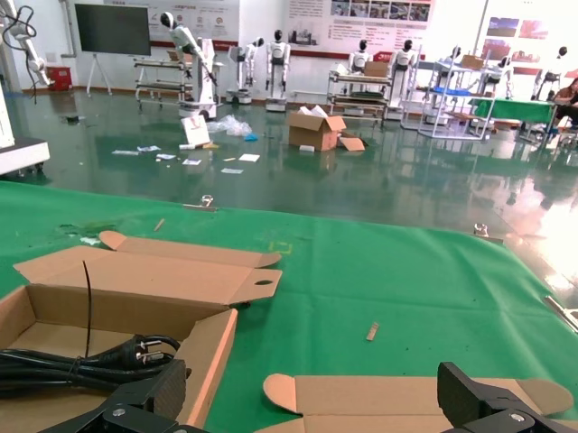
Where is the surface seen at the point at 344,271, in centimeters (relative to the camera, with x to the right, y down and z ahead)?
(8.6, 8.6, 57.0)

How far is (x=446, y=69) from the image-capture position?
457.7 centimetres

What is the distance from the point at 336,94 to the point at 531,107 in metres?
2.575

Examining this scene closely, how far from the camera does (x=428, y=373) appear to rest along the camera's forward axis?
0.394 m

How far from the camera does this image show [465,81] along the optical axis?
4854 mm

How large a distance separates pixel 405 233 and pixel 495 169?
12.544ft

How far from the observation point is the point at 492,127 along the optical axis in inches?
212.82

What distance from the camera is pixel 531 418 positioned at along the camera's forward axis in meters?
0.100

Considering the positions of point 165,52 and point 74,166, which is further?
point 165,52

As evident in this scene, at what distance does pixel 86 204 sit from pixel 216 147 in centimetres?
333.8

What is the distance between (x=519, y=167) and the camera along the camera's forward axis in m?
4.001

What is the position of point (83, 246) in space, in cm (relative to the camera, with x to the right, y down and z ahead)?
(-32.4, 4.4, 54.9)

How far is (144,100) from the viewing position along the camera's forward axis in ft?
18.167

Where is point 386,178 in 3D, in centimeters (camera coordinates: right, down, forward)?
(92.7, -39.3, 341.8)

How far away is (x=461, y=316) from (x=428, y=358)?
0.109 m

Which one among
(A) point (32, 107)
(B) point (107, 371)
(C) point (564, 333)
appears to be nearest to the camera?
(B) point (107, 371)

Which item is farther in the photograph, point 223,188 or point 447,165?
point 447,165

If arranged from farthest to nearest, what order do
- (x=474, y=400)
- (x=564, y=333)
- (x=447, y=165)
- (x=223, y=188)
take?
(x=447, y=165) > (x=223, y=188) > (x=564, y=333) > (x=474, y=400)

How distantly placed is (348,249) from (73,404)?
45.0 cm

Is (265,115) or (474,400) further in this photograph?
(265,115)

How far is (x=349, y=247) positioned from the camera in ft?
2.105

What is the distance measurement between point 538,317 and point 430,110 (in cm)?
525.6

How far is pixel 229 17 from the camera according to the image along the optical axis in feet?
17.163
